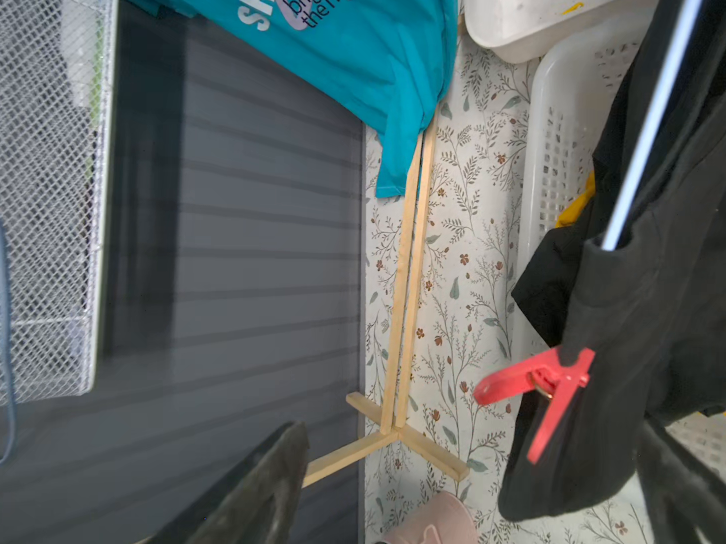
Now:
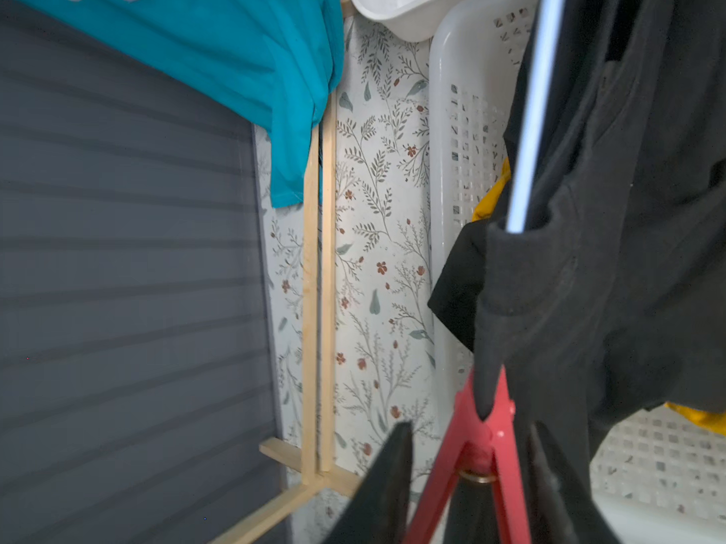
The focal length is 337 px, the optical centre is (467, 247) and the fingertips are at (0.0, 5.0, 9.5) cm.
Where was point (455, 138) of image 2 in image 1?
[547, 153]
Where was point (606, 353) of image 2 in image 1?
[672, 358]
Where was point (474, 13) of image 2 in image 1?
[581, 46]
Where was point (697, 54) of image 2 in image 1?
out of view
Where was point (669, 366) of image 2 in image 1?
out of view
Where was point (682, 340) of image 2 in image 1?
out of view
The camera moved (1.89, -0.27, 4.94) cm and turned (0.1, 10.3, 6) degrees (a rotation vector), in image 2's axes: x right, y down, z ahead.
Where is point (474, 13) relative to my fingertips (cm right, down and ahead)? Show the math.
In image 1: (581, 46)
Lens distortion: small
Corrected for the turn = (581, 46) rotated by (-0.1, -10.3, -6) degrees = (496, 47)
Disparity in y = 47 - 13 = 34 px
Pixels from centre = 47 - 247 = -200 px
Depth = (focal length · move down - pixels from centre · move ahead) / disparity = (337 · (-0.27) - (-200) · 4.94) / 34 = (-90.99 - (-988)) / 34 = 897.01 / 34 = 26.4 cm
Right of the camera ≈ 0.6 cm
Down from the camera ≈ -17.2 cm
Offset = (right, down, depth) - fingertips = (0.6, -17.2, 26.4) - (0.0, 5.0, 9.5) = (0.6, -22.2, 16.9) cm
If I closed now, would that point be between the fingertips? no
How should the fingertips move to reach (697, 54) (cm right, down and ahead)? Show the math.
In image 1: out of view, so can't triangulate
Estimated depth ≈ 16.0 cm
Right of the camera ≈ 10.9 cm
Down from the camera ≈ -8.6 cm
Offset = (right, down, depth) - fingertips = (10.9, -8.6, 16.0) - (0.0, 5.0, 9.5) = (10.9, -13.6, 6.5) cm
If I closed now, would that point be between the fingertips? no
